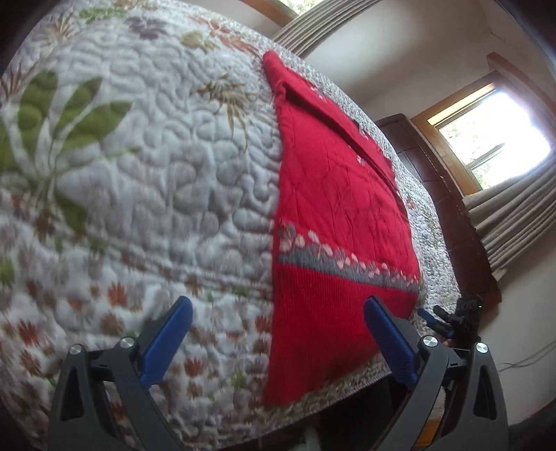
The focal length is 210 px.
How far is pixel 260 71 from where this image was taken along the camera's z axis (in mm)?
264

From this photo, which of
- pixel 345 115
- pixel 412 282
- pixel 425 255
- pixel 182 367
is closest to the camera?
pixel 182 367

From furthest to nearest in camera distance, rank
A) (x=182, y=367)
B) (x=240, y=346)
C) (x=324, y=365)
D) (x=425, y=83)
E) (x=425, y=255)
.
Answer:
(x=425, y=83), (x=425, y=255), (x=324, y=365), (x=240, y=346), (x=182, y=367)

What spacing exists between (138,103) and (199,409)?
228 millimetres

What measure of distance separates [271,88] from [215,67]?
0.346 feet

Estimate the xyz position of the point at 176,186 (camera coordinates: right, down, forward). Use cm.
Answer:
(-7.4, -3.5, 13.7)

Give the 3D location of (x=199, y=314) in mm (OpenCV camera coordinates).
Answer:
(-54, 53, 130)

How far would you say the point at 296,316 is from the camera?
0.561 feet

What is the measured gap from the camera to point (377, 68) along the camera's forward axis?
151.2 centimetres

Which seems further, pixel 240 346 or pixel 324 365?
pixel 324 365

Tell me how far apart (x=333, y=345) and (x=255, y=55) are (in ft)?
1.44

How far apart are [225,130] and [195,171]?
5.6 cm

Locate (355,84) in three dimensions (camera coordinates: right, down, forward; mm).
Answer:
(811, -1599, 1716)

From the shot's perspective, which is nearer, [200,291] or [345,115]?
[200,291]

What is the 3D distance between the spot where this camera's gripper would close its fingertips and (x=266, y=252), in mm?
52

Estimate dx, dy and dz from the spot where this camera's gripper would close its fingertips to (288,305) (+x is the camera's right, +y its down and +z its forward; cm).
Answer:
(0.8, 2.4, 4.0)

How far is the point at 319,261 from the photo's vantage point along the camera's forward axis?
7.71 inches

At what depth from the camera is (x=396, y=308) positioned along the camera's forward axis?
0.31 meters

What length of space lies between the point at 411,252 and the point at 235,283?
407mm

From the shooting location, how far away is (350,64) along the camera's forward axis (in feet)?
4.85

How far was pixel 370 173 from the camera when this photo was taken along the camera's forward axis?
37.8cm

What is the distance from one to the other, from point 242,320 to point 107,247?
107mm

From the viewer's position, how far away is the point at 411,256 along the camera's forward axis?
389 millimetres

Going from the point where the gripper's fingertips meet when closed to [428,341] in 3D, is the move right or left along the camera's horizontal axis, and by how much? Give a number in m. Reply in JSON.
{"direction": "right", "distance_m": 0.065}

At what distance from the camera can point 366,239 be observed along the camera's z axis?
0.28 m

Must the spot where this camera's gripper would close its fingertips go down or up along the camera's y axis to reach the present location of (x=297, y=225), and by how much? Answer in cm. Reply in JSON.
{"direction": "up", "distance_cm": 4.4}

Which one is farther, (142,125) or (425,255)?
(425,255)
